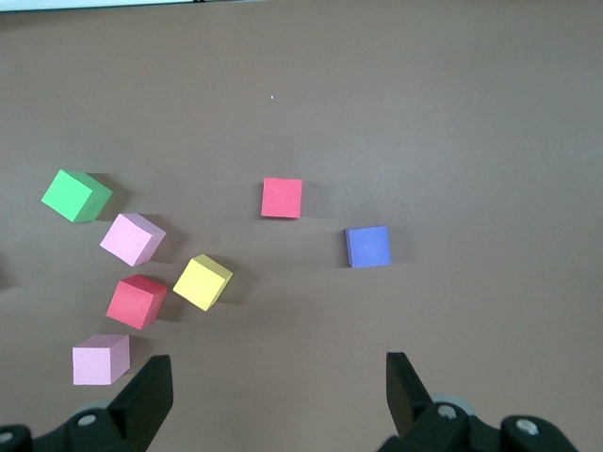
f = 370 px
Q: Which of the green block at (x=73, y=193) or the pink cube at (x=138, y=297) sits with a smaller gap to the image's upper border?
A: the green block
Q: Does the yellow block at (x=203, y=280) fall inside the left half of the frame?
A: yes
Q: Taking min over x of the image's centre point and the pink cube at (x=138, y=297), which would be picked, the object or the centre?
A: the object
